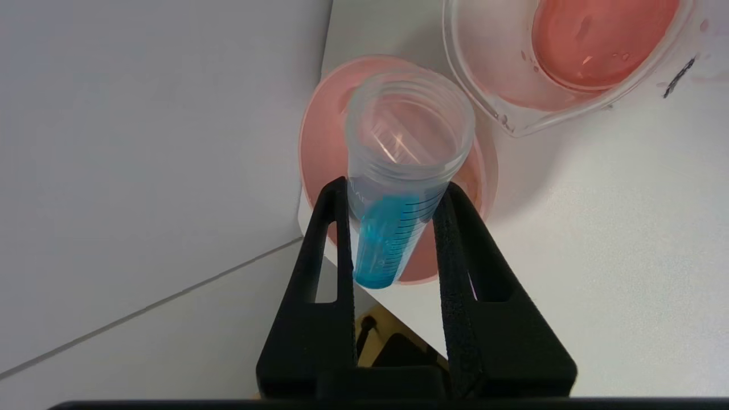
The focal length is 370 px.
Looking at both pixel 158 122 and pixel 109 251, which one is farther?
pixel 109 251

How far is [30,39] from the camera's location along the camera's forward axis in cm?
18.7

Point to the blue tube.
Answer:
(399,188)

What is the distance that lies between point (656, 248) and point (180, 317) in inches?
16.01

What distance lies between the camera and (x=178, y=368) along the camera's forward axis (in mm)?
419

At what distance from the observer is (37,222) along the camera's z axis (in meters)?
0.232

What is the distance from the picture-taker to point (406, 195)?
0.104m

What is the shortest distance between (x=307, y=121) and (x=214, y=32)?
8.8 cm

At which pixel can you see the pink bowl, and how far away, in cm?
(319,142), 28.5 cm

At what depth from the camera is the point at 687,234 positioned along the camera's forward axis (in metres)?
0.204

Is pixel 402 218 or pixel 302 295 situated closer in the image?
pixel 302 295

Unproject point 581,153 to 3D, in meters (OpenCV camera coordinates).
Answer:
(0.138, -0.030, 0.228)

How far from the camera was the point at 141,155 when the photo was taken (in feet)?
0.854

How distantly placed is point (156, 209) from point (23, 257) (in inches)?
3.33

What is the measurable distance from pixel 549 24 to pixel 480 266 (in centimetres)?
19.1

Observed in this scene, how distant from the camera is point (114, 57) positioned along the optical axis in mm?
218

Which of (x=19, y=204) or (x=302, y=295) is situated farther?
(x=19, y=204)

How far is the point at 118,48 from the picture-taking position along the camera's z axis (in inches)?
8.52

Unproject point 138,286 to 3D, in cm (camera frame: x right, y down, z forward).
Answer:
(-19.2, 7.2, 31.5)
